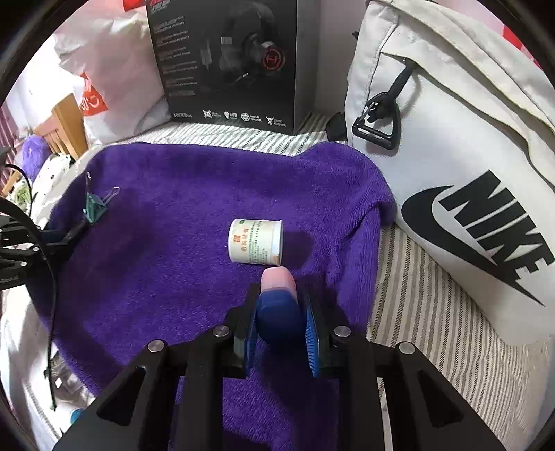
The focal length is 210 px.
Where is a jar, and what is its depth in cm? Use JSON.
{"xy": [256, 241], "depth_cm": 12.6}
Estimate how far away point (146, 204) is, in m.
0.180
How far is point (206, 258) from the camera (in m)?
0.149
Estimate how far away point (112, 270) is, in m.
0.140
